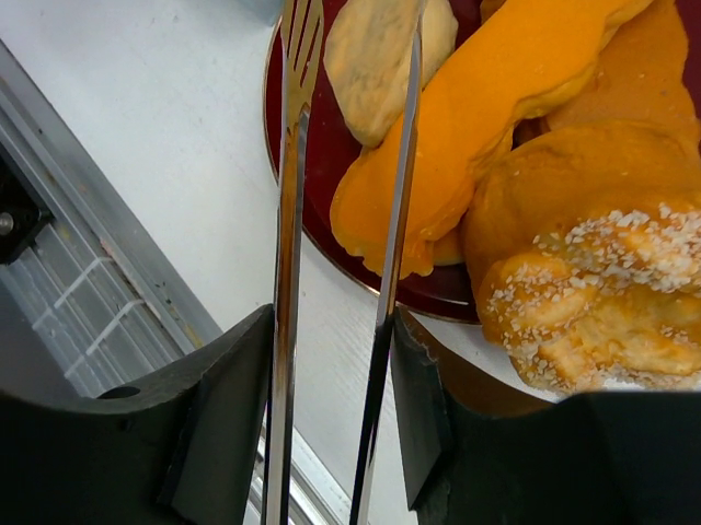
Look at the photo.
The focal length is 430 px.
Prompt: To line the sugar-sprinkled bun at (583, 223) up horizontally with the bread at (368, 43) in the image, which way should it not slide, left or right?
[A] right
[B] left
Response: A

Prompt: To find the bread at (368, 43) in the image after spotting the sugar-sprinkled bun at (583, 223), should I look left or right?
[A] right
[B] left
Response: B

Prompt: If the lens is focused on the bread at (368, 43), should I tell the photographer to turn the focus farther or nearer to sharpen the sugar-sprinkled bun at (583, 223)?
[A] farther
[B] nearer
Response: B

